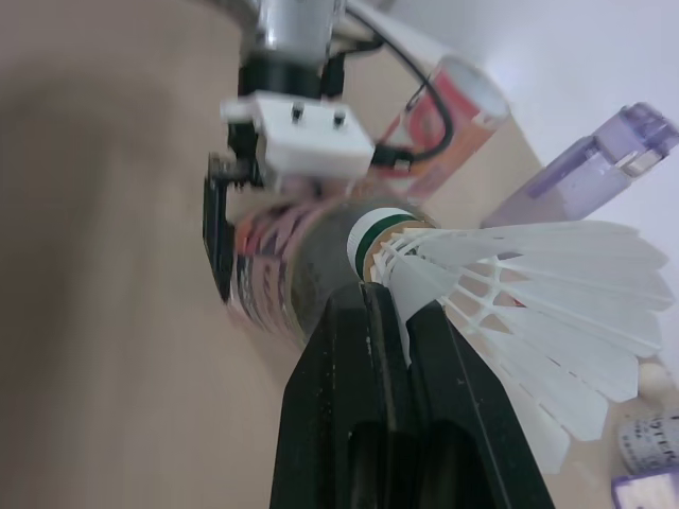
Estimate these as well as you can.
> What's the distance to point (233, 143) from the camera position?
22.9 centimeters.
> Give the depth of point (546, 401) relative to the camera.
11.3 centimeters.
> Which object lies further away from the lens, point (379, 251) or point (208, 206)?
Point (208, 206).
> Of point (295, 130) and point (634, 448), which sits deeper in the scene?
Point (634, 448).
